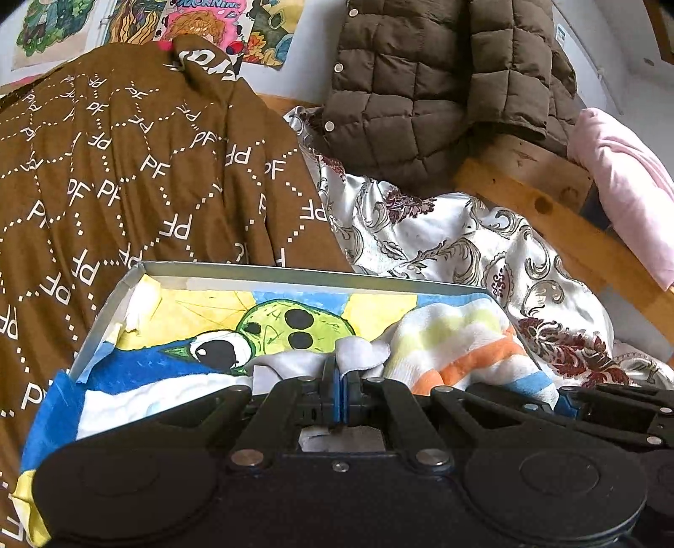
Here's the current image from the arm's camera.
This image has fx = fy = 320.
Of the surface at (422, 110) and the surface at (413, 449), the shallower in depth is the surface at (413, 449).
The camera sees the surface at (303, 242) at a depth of 31.7 cm.
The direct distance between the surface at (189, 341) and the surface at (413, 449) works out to 22.5 cm.
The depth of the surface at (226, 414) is 7.8 cm.
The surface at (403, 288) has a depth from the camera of 31.0 cm.
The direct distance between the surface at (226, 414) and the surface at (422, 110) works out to 56.0 cm.
